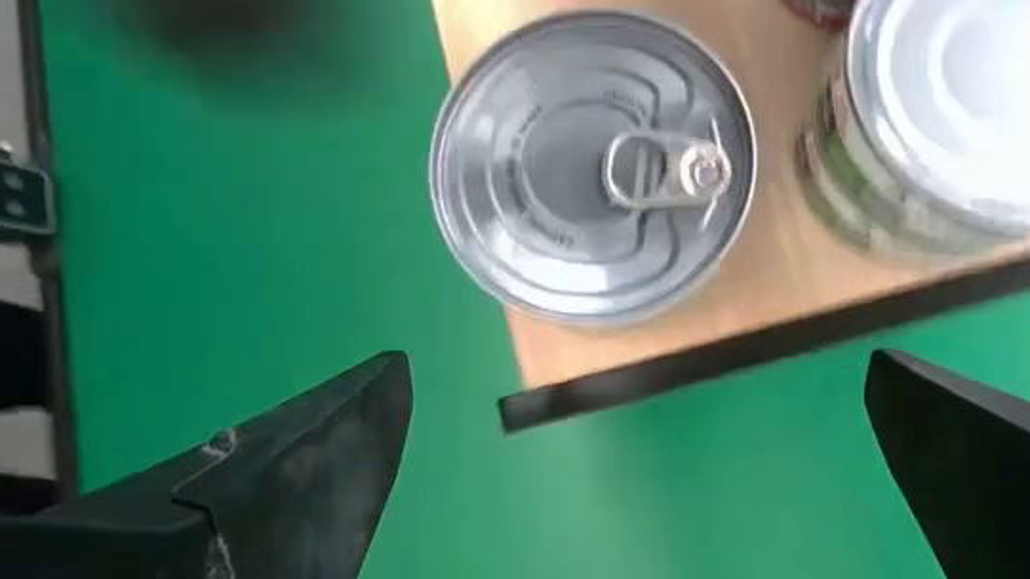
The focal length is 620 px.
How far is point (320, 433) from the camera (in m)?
0.076
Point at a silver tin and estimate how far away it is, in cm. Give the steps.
Position in the image: (591, 160)
Edges: (431, 168), (754, 168)
Span in pixels = 754 - 431 = 323 px
Real span ≈ 8.7 cm
Depth = focal length * real span / span in pixels = 620 * 8.7 / 323 = 16.7 cm
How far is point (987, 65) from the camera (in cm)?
16.0
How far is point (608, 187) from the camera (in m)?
0.166
